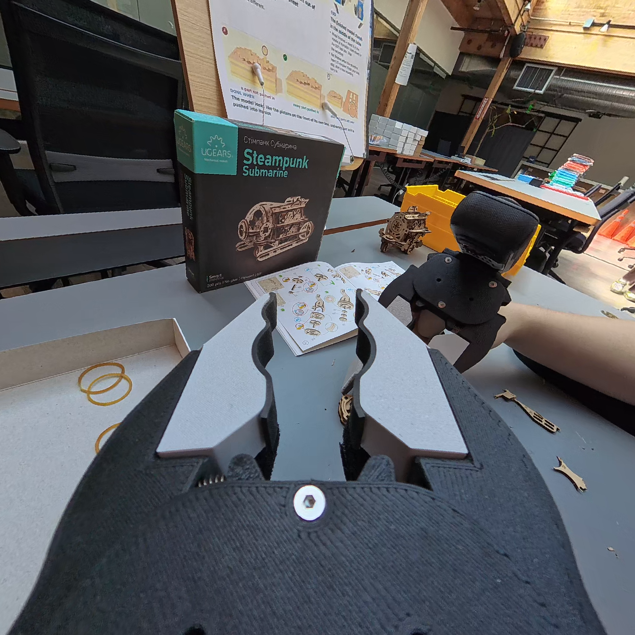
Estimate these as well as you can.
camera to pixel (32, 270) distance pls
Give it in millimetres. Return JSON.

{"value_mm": 280}

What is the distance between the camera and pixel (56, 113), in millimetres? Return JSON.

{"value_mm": 768}

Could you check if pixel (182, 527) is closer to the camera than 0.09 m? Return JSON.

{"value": true}

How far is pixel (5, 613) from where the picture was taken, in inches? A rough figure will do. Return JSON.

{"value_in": 5}

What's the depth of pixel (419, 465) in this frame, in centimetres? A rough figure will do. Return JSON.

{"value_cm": 6}

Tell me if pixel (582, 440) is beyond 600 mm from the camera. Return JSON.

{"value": false}

